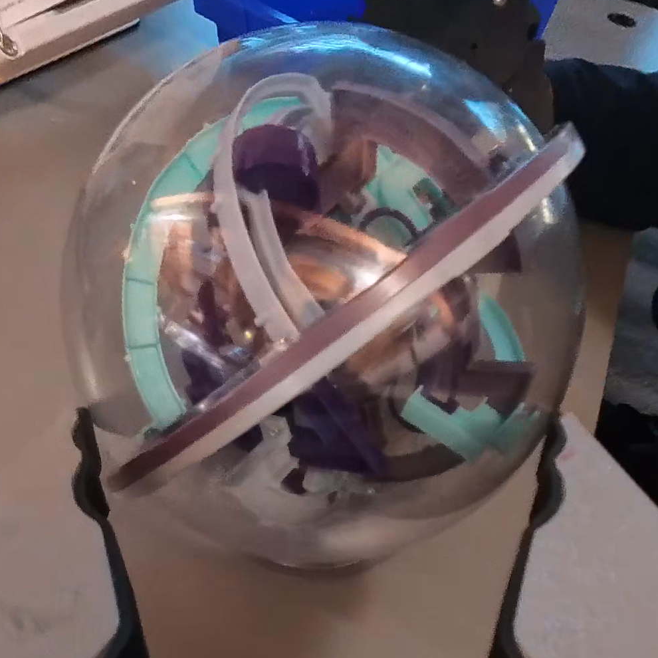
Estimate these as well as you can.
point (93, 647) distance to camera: 61 mm
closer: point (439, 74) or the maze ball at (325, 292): The maze ball at (325, 292)
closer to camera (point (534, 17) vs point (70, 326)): Point (70, 326)
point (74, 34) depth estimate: 427 mm
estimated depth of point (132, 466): 101 mm
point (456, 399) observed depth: 111 mm
